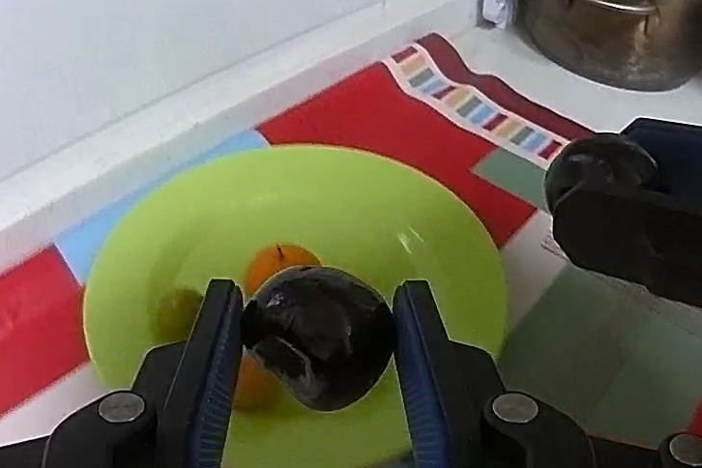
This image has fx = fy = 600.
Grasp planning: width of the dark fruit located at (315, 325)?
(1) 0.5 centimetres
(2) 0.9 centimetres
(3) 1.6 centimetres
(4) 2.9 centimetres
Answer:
(4)
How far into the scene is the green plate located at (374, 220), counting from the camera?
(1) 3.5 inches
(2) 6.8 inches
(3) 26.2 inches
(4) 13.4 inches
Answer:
(4)
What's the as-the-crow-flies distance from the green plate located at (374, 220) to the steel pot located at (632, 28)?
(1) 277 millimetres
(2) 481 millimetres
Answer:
(1)
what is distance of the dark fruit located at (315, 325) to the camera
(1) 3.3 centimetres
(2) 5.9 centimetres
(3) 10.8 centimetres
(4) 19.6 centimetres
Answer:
(3)
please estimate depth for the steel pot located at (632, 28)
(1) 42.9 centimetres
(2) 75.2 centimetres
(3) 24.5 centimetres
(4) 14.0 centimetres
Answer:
(1)
